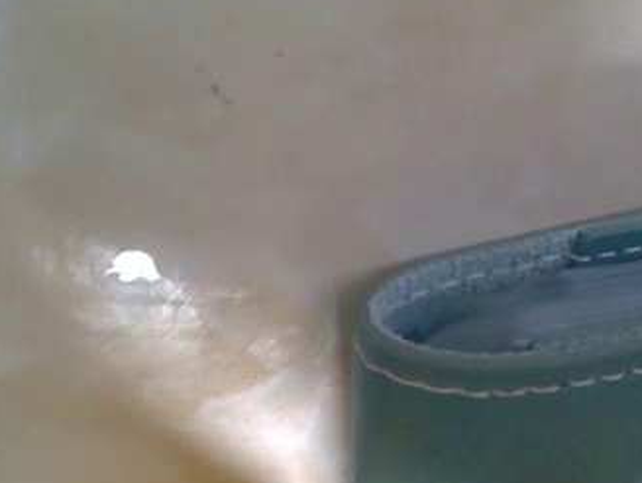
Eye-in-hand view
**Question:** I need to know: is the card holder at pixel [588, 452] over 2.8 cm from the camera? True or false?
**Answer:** true

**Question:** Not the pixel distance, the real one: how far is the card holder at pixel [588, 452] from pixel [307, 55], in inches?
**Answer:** Straight line: 1.7 in.

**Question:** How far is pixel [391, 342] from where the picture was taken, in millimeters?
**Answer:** Roughly 64 mm from the viewpoint.

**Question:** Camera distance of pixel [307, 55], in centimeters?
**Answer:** Pixel [307, 55] sits about 5.7 cm away.

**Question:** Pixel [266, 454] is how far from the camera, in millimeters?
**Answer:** Looks like 80 mm.

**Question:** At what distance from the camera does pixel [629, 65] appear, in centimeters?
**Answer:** Around 6.7 cm.

